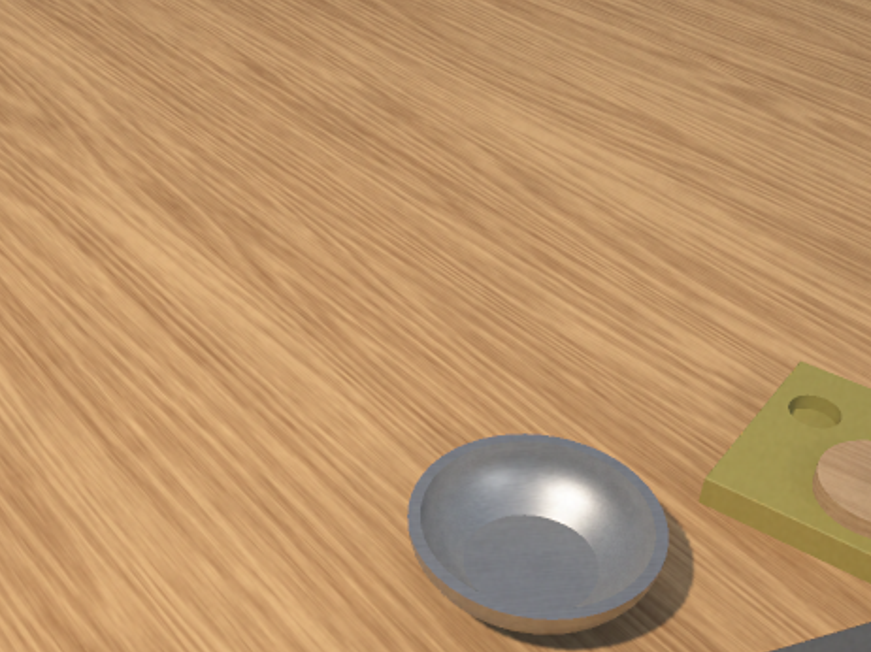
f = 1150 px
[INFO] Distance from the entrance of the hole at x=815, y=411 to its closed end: 7mm
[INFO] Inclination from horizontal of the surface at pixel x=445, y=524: 43°
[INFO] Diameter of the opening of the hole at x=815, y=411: 19mm
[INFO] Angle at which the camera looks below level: 35°
